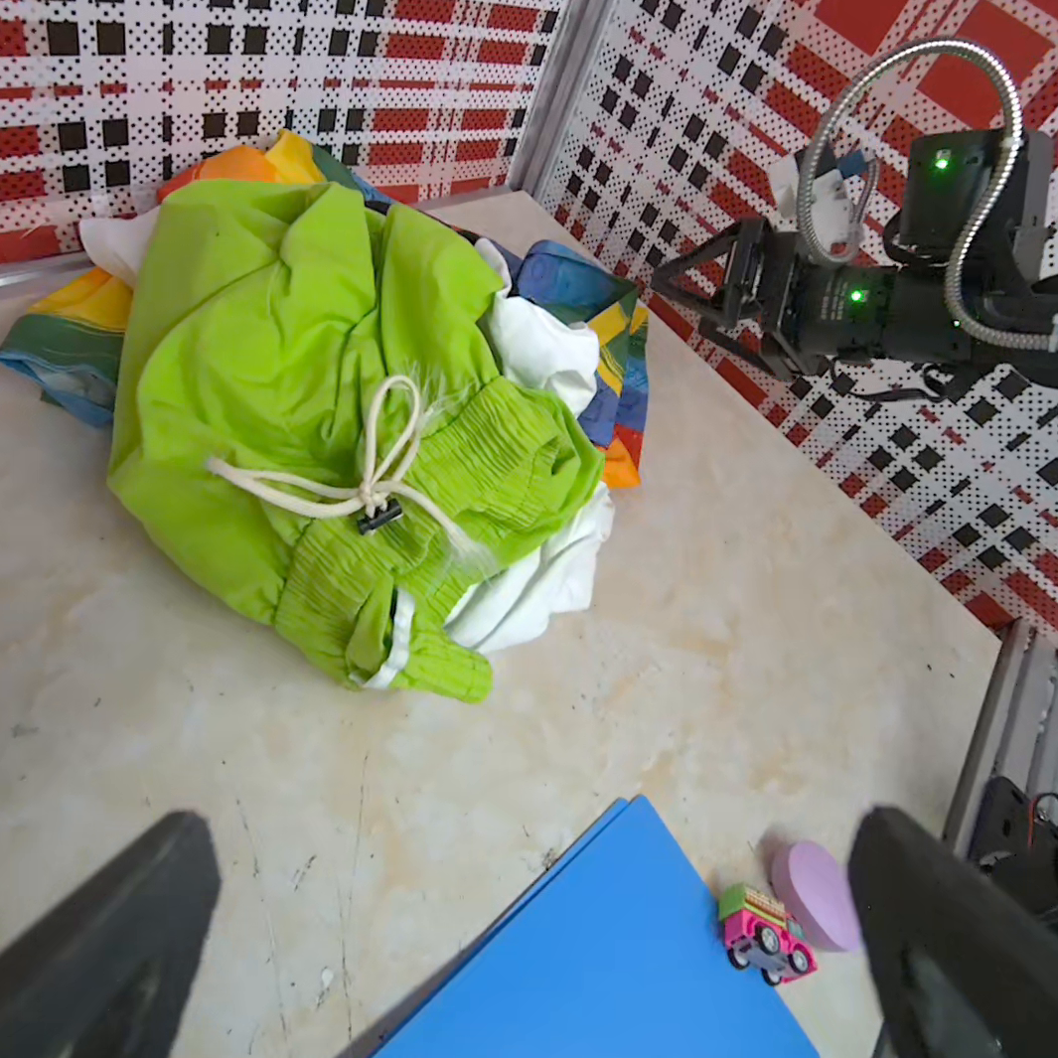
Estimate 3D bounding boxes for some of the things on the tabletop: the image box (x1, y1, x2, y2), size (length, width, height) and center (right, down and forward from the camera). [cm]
- pink toy car: [719, 883, 817, 985], [5.1, 3.1, 3.1], [13.4, 21.7, 40.6] cm

